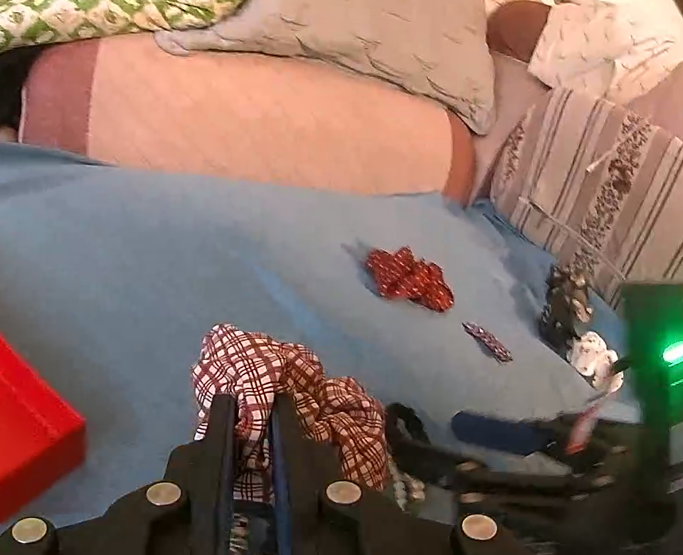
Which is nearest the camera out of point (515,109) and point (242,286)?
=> point (242,286)
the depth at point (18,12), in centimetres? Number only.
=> 37.3
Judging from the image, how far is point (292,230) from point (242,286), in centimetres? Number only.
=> 14.8
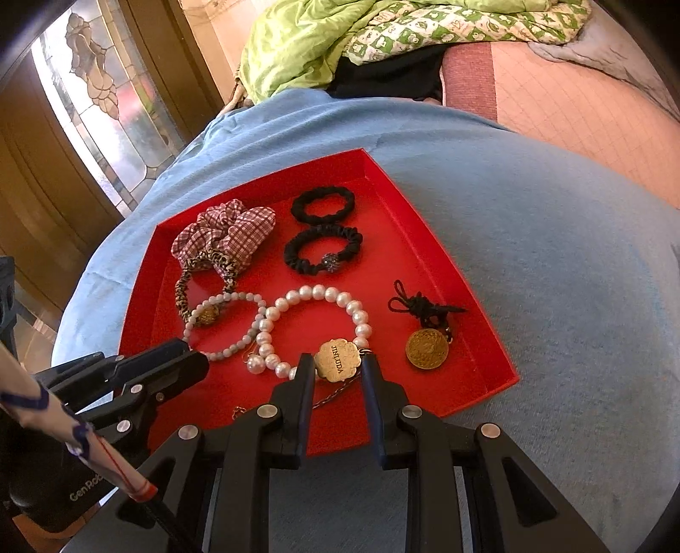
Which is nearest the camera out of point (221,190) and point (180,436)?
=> point (180,436)
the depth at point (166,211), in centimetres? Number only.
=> 29.6
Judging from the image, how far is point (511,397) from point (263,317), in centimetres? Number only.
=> 16.5
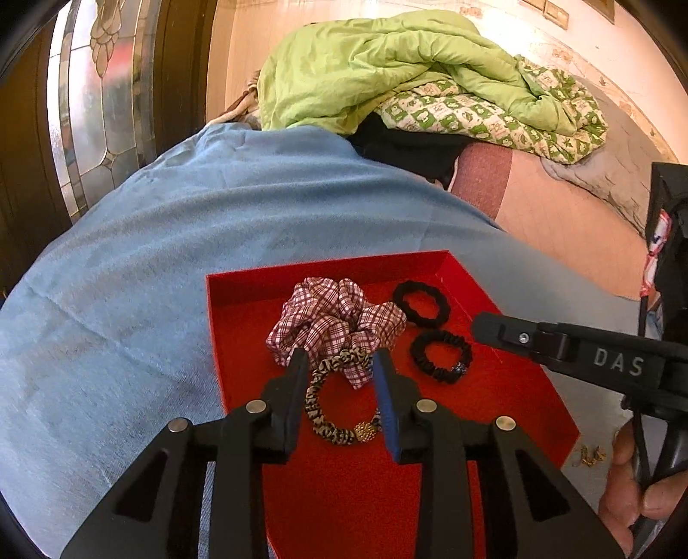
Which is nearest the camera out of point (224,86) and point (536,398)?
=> point (536,398)
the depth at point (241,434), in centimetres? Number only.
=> 6.3
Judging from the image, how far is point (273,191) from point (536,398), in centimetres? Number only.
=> 37.3
